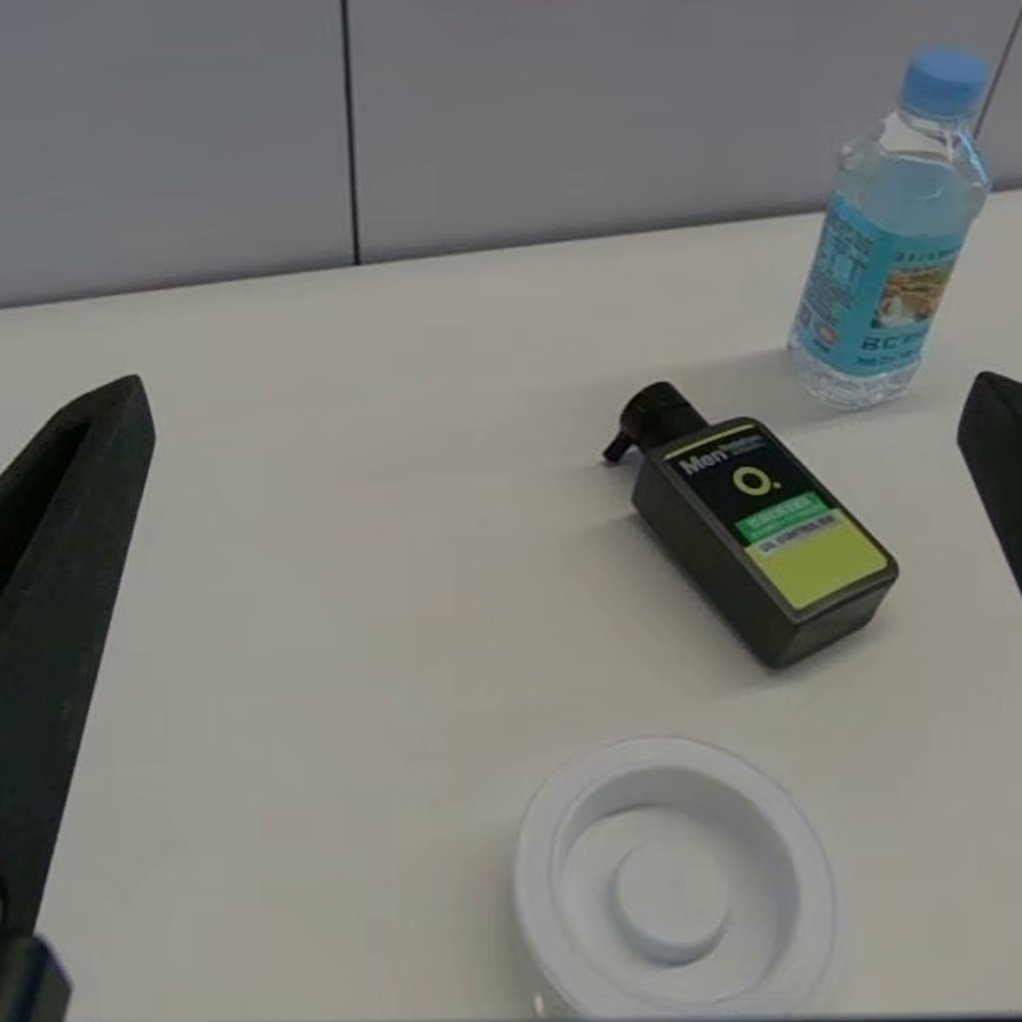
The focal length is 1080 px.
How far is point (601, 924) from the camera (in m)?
0.344
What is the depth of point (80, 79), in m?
0.522
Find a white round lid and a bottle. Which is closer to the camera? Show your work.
White round lid: pixel (669, 882), depth ≈ 35.1 cm
Bottle: pixel (914, 182), depth ≈ 46.4 cm
Comparison: 35.1 < 46.4
Answer: white round lid
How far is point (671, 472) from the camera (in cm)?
45.9
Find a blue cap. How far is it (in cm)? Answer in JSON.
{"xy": [944, 79], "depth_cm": 44.1}
